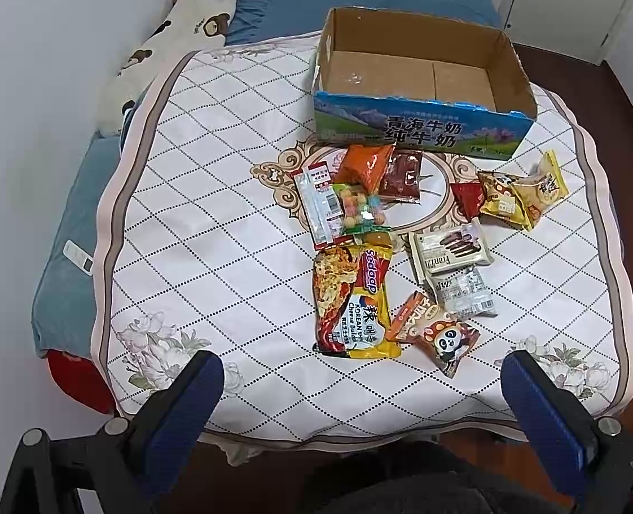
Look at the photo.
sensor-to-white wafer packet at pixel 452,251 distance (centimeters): 45.7
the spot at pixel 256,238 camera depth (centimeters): 49.0
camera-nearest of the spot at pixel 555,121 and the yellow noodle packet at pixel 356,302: yellow noodle packet at pixel 356,302
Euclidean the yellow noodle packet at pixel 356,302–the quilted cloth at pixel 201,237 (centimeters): 24.0
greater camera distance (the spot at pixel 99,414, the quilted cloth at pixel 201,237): spot at pixel 99,414
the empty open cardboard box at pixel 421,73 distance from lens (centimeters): 52.4
